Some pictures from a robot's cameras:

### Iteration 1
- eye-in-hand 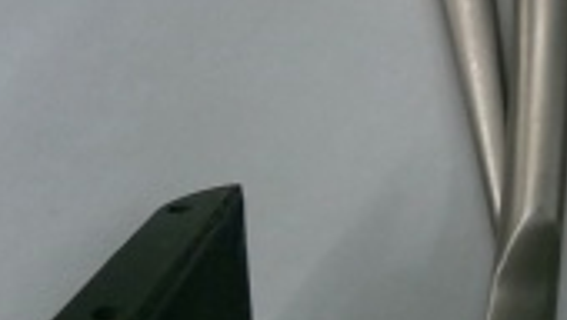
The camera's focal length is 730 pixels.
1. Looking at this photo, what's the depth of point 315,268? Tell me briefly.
About 13.5 centimetres from the camera.

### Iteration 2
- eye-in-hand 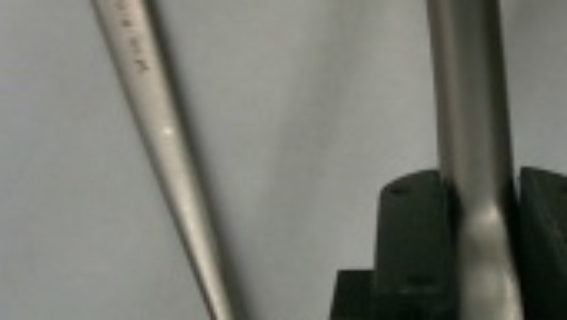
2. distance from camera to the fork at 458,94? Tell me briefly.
9.0 centimetres, roughly.
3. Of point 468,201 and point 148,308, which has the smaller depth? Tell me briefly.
Point 468,201, it seems.

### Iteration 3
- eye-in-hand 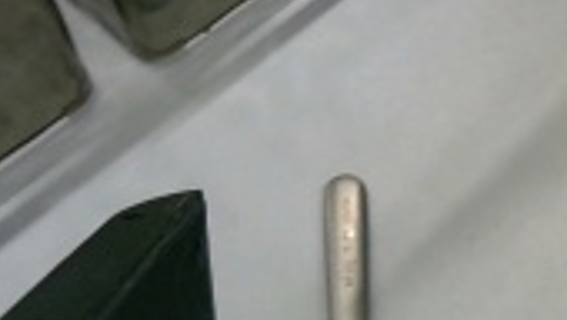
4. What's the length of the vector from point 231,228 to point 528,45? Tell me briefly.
Somewhere around 12.5 centimetres.
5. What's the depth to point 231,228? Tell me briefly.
Close to 22.7 centimetres.

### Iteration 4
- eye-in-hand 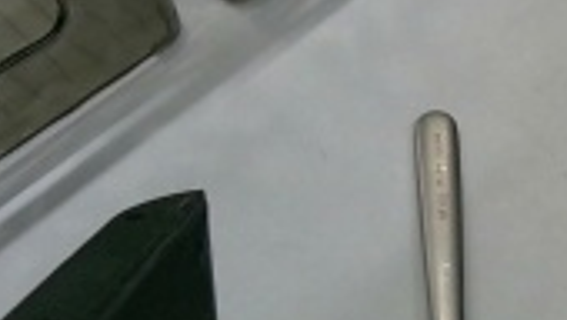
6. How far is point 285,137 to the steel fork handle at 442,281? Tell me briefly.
About 6.6 centimetres, straight-line.
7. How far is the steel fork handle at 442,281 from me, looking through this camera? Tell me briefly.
19.3 centimetres or so.

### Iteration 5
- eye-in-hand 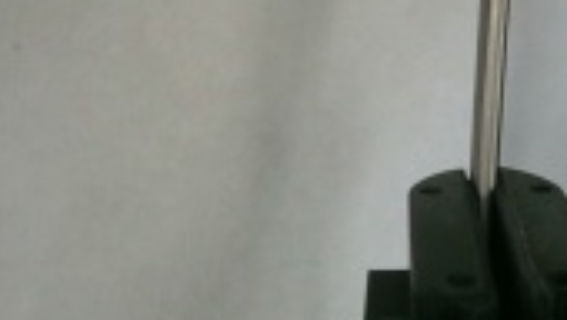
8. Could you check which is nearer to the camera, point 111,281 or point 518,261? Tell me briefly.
Point 518,261.
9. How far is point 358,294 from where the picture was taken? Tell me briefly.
15.3 centimetres.
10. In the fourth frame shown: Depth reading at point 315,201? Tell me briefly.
Depth: 21.3 centimetres.
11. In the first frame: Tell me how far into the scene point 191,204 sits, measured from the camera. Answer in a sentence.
The camera is 9.5 centimetres from point 191,204.
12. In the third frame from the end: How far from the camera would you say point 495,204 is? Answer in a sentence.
Point 495,204 sits about 22.4 centimetres away.
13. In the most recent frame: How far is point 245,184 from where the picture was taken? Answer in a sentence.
The depth is 15.7 centimetres.
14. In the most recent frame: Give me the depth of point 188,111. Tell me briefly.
Maybe 15.9 centimetres.
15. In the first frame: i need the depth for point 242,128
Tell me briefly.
About 14.2 centimetres from the camera.
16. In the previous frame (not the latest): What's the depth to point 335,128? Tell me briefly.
Approximately 22.5 centimetres.
